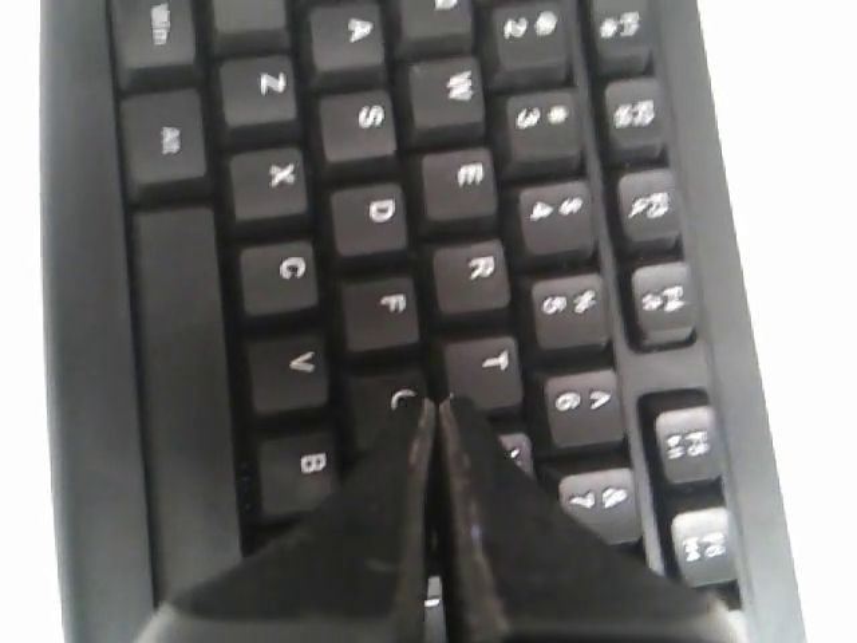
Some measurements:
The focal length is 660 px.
(1) Report the horizontal and vertical correction that brings the gripper in line with the keyboard at [326, 213]. Measure in centimetres. Reply in plain English.
Solution: 2.2 cm left and 4.2 cm up in the gripper frame.
(2) What is the depth gap between the gripper fingertips and the keyboard at [326, 213], along the approach direction only? Measure in centimetres. Reply in plain English.
Solution: It's 3.1 cm.
